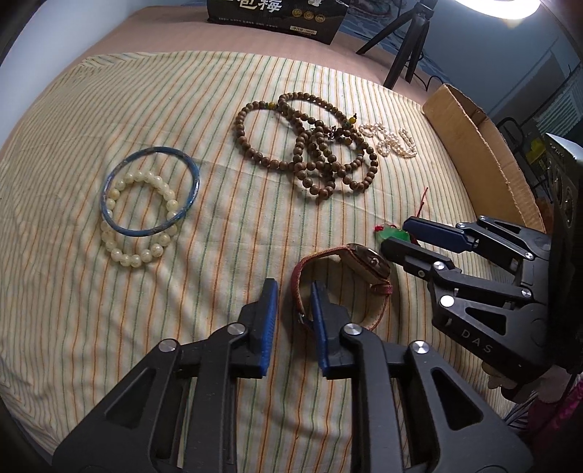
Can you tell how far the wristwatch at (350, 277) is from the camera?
13.6 cm from the camera.

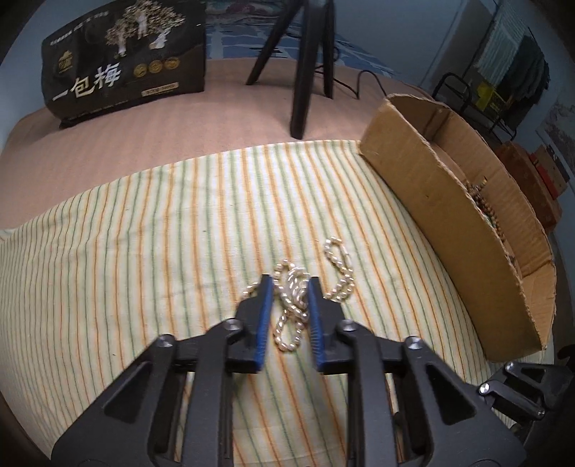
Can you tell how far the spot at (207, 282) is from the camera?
11.5 cm from the camera.

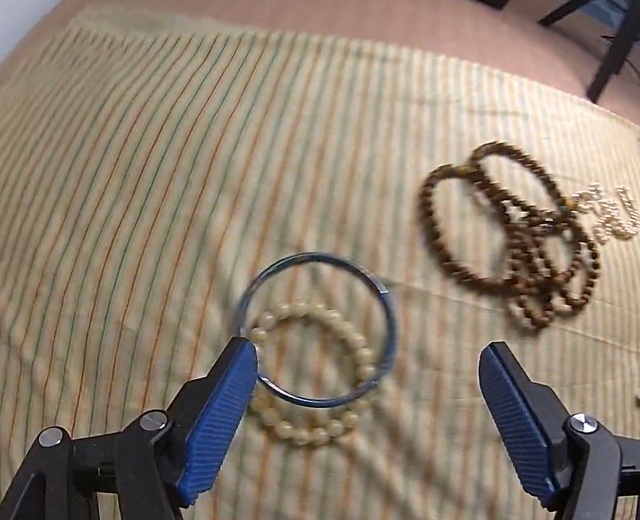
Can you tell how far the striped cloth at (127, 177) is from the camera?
18.2 cm from the camera.

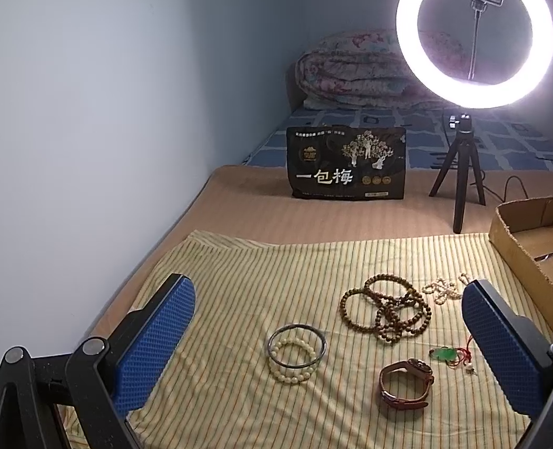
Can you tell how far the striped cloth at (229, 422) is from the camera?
30.3 cm from the camera.

